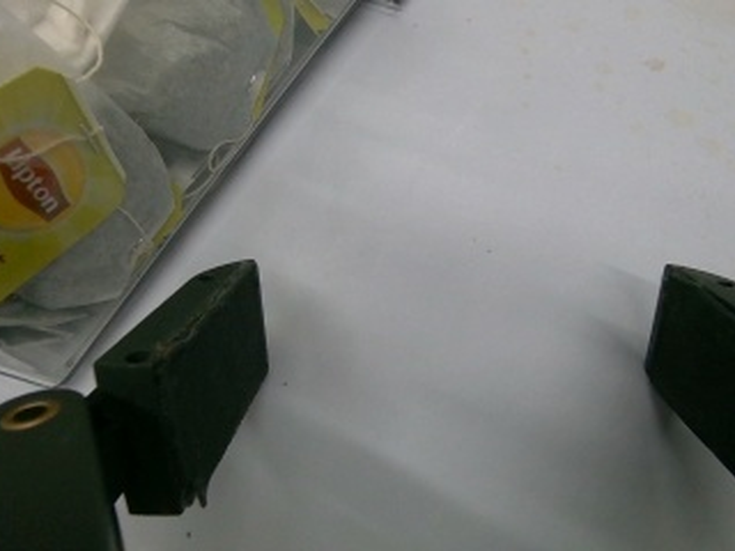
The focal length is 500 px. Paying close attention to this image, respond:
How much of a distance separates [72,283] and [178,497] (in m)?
0.05

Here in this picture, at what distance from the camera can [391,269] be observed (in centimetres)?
11.4

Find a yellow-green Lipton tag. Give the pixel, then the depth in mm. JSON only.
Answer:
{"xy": [17, 182], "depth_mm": 77}

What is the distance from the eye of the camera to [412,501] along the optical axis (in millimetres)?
93

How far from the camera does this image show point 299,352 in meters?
0.11

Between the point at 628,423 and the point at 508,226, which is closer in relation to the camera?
the point at 628,423

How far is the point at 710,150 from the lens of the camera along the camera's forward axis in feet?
0.40

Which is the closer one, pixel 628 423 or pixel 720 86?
pixel 628 423

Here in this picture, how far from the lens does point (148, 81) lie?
93 millimetres

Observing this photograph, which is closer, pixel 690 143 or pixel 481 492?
pixel 481 492

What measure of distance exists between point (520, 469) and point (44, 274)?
91 mm

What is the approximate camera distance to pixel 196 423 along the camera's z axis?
0.229ft

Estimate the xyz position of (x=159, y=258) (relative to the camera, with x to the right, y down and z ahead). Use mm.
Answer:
(-47, -4, 119)

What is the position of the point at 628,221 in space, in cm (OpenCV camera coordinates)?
(6.3, -1.3, 11.5)

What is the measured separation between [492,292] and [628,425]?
3.8 centimetres

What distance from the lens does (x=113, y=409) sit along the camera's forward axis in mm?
64

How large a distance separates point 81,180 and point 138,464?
0.05m

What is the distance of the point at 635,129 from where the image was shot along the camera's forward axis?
0.417ft
